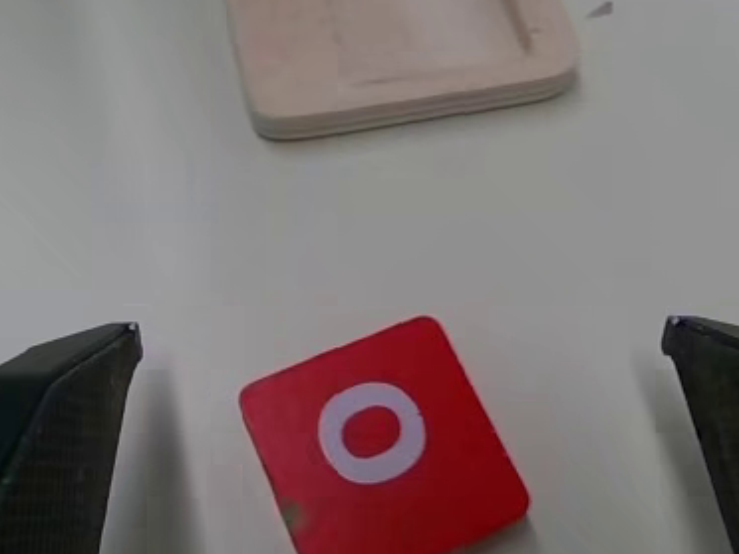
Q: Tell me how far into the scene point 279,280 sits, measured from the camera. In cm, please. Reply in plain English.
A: Somewhere near 12.9 centimetres.
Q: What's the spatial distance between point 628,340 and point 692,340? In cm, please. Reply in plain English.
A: About 3.0 centimetres apart.
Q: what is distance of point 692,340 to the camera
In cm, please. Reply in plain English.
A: It's 9.9 centimetres away.
